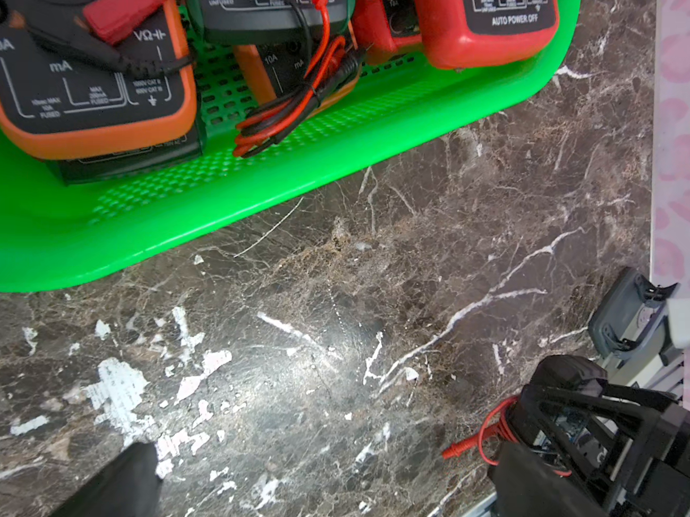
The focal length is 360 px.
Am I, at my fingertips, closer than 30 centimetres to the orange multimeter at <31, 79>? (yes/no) yes
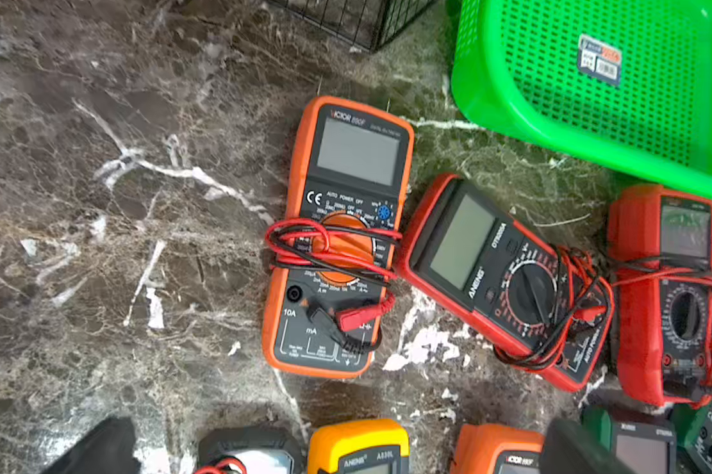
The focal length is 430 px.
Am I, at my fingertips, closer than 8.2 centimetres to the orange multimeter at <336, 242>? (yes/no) no
